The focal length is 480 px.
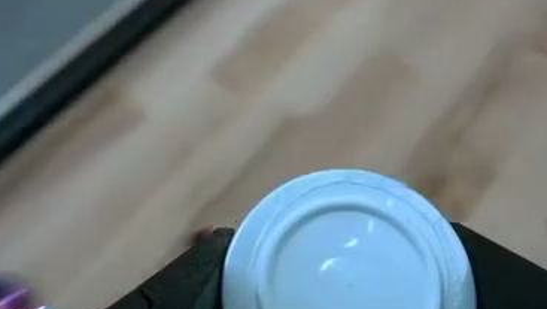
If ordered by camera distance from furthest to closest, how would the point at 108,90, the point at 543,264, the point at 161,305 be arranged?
the point at 108,90, the point at 543,264, the point at 161,305

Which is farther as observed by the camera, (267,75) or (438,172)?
(267,75)

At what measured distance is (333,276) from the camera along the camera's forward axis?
0.267 feet

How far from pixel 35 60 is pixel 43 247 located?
1255mm

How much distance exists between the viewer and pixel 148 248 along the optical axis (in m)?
0.316

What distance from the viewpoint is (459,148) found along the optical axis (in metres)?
0.350

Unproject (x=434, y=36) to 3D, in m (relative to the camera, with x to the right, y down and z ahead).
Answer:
(0.132, -0.096, 0.392)

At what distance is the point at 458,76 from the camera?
0.375 meters

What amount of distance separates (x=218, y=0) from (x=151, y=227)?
0.641 ft

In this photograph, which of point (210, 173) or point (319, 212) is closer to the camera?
point (319, 212)

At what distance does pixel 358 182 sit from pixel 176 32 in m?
0.327

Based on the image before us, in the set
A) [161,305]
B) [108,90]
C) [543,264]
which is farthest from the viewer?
[108,90]

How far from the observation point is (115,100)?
36.0 centimetres

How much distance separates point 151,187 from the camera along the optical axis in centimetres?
33.3

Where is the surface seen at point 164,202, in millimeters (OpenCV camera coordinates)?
(-73, 32, 329)

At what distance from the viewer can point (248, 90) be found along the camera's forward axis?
1.202 feet

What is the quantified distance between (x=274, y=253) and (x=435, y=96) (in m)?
0.318

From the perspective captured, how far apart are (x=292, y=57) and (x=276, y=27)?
0.032 m

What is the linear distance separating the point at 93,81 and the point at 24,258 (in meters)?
0.134

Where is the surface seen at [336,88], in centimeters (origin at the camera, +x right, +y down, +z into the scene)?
(4.8, -5.0, 36.9)

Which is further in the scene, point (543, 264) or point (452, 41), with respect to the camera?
point (452, 41)

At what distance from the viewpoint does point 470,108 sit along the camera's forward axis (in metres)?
0.364

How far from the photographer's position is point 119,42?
367 millimetres
